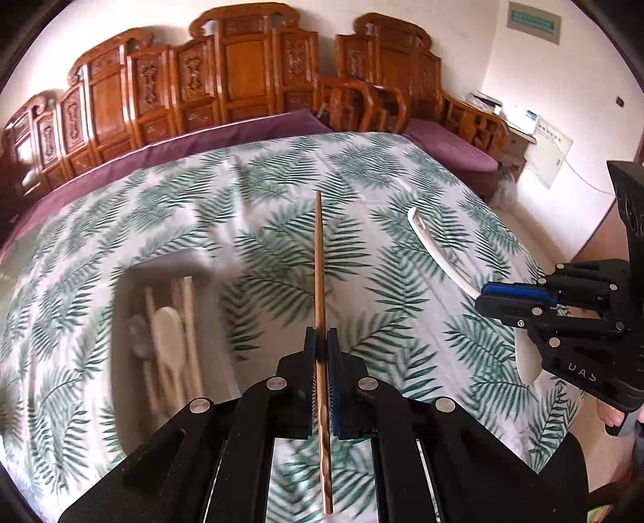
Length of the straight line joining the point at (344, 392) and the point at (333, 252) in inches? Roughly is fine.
10 inches
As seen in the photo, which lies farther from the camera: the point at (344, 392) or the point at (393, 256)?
The point at (393, 256)
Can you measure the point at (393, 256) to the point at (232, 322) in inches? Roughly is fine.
9 inches
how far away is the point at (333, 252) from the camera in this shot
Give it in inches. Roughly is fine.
13 inches
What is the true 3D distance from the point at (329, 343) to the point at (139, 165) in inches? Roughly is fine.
41 inches
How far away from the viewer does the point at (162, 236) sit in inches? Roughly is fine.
13 inches
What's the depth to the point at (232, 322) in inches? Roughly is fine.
10 inches
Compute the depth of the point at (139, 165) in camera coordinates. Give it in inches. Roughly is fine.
28 inches
